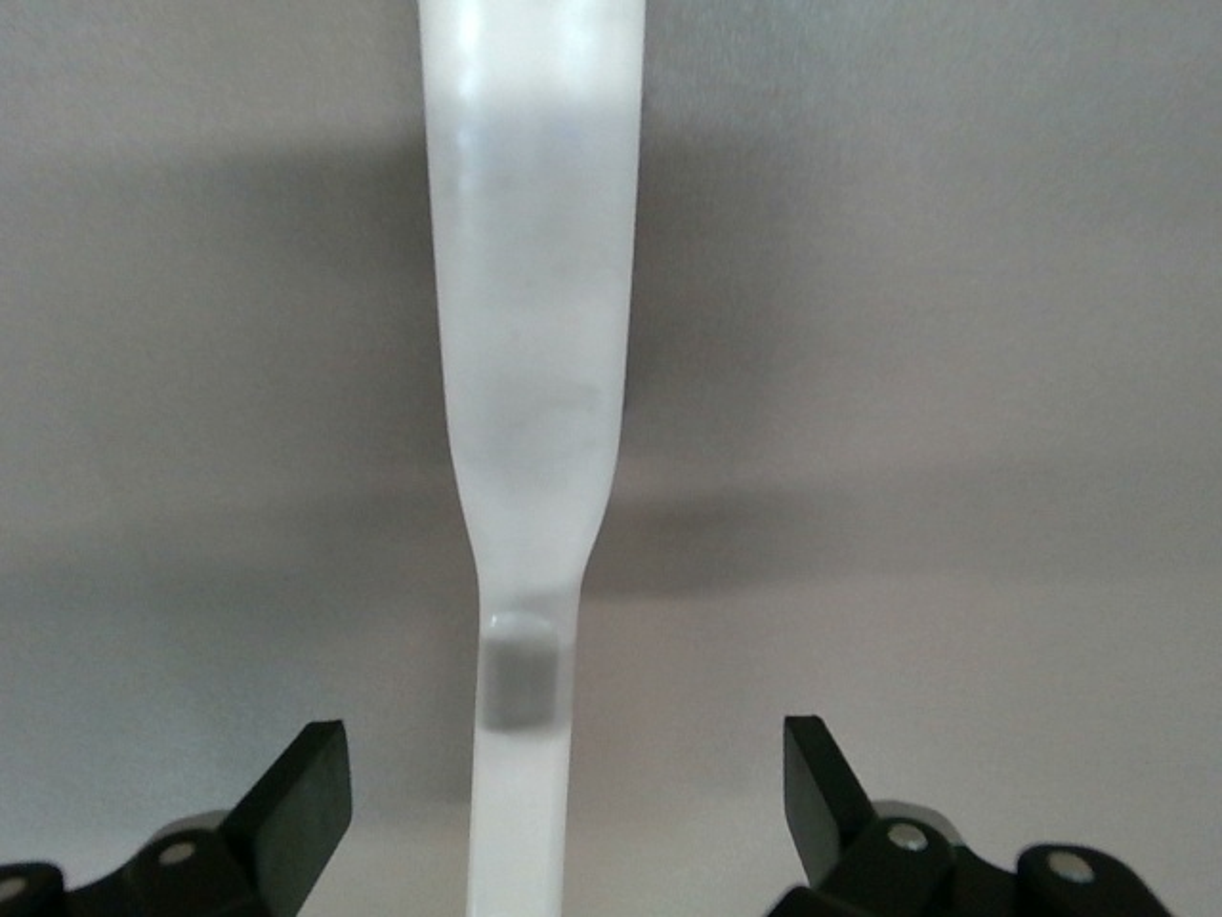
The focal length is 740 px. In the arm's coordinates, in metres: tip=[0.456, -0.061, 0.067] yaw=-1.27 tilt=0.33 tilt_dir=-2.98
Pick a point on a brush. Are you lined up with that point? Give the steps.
Brush: pixel (531, 383)
Where the gripper would land: (576, 653)
Offset right in the image ≈ -0.008 m
Offset up in the image ≈ 0.073 m
Image right, in the arm's axes = (cos(yaw), sin(yaw)) = (cos(-1.27), sin(-1.27)) = (0.296, -0.955)
Image up, in the arm's axes = (-sin(yaw), cos(yaw)) = (0.955, 0.296)
Move = offset right × image right + offset up × image up = -0.008 × (0.296, -0.955) + 0.073 × (0.955, 0.296) = (0.067, 0.029) m
New position = tip + move = (0.456, -0.061) + (0.067, 0.029) = (0.523, -0.032) m
Length of the move = √(0.067² + 0.029²) = 0.073 m
Lined up (within 0.02 m)? 0.073 ≥ 0.02, so no
